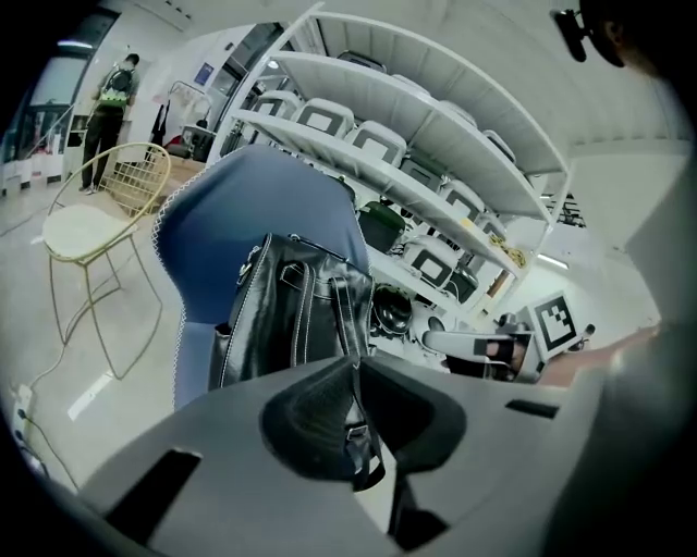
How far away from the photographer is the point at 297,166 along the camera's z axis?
298mm

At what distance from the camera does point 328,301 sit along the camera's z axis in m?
0.286

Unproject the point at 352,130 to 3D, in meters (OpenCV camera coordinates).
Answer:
(0.010, -0.804, 0.714)

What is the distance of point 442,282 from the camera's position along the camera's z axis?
933 mm

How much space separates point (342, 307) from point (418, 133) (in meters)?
1.184

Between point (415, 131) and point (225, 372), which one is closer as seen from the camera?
point (225, 372)

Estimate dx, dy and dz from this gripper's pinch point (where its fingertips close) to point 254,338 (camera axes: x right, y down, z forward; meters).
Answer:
(-0.129, 0.023, 0.073)

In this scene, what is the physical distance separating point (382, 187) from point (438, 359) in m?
1.297

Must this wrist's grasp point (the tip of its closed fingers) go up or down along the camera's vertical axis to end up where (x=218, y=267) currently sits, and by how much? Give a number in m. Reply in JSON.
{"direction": "up", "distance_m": 0.074}

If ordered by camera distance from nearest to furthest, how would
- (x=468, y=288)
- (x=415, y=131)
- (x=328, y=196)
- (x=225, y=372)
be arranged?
(x=225, y=372), (x=328, y=196), (x=415, y=131), (x=468, y=288)

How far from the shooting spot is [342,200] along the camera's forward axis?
0.384m

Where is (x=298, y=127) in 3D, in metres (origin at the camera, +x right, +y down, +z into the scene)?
(-0.238, -0.697, 0.586)

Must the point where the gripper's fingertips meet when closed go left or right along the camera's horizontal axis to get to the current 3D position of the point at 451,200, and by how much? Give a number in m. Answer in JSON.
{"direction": "right", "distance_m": 0.598}

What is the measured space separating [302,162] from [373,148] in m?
0.652

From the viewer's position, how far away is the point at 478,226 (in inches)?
36.02

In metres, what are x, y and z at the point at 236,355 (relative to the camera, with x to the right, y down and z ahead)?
(-0.137, 0.093, 0.165)

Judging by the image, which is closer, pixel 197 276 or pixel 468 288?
pixel 197 276

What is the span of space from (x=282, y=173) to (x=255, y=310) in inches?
10.44

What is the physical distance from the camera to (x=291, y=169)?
11.42 inches

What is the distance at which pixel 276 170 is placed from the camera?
0.270m

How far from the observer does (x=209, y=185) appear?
19.5 cm

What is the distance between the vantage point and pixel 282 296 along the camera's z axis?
222 millimetres

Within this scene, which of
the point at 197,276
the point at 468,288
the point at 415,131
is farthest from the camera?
the point at 468,288

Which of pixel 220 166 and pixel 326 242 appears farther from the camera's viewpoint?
pixel 326 242

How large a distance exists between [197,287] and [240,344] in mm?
196

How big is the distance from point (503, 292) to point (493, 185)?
2.394 feet

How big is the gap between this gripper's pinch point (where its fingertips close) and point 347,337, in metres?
0.182
